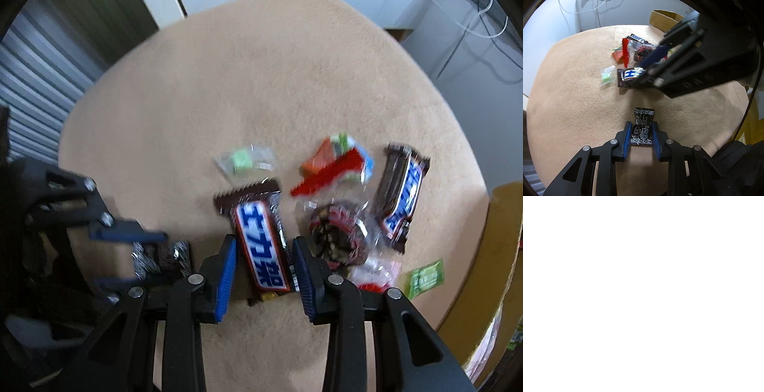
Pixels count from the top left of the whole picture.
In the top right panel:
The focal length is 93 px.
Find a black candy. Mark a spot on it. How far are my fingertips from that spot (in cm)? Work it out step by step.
Where the fingertips would meet: pixel (641, 124), depth ~ 13.1 cm
Black candy: pixel (643, 128), depth ~ 11.7 cm
Forward = object depth - fingertip depth = 11.7 - 13.1 = -1.4 cm
Right of the fingertips ~ 0.2 cm
Down from the fingertips ~ 0.2 cm
Straight-line distance = sqrt(forward**2 + right**2 + down**2) = sqrt((-1.4)**2 + 0.2**2 + 0.2**2) = 1.4 cm
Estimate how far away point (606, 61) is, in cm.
15.7
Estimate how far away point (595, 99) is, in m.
0.127
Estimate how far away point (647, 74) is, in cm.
8.9
